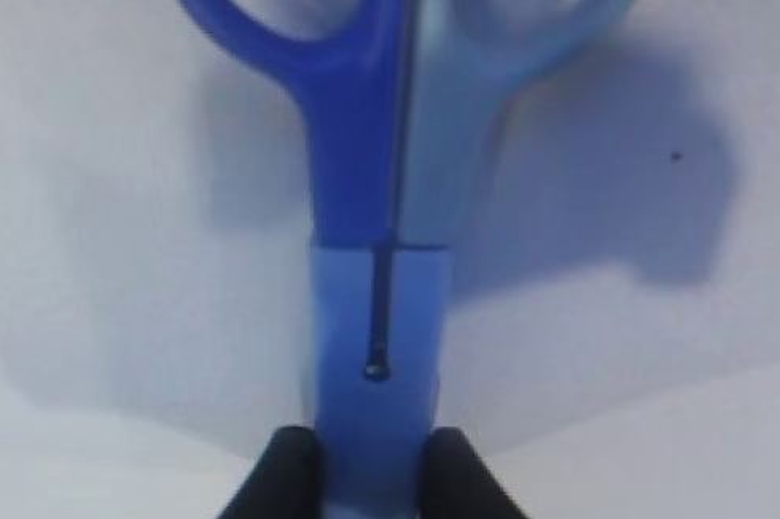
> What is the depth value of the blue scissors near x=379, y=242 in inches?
3.8 in from the camera.
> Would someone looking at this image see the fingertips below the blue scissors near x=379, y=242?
Yes.
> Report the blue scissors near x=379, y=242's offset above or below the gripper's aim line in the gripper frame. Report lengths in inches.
A correction of 1.7 in up.
